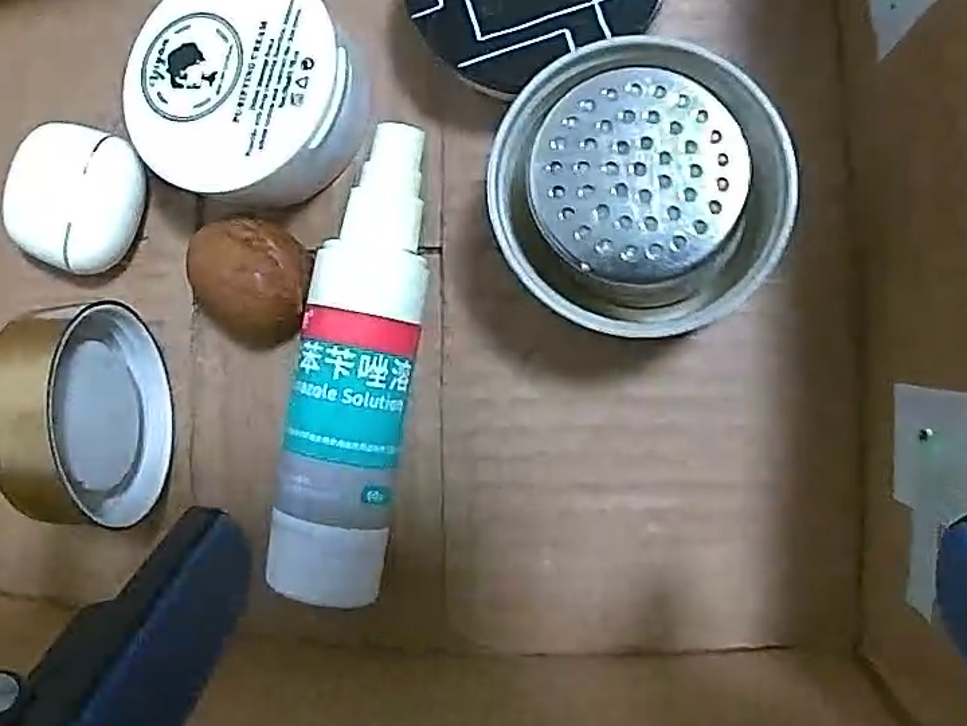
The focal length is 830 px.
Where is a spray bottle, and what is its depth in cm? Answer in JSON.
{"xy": [351, 389], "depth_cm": 22.7}
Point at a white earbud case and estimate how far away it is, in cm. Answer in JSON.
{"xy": [71, 196], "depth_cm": 24.7}
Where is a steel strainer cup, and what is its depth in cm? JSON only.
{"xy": [642, 187], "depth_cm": 20.4}
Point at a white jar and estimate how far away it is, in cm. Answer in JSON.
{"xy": [237, 79], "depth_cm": 23.4}
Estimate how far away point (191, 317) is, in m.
0.264
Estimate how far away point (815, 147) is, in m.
0.255
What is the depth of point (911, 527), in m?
0.197
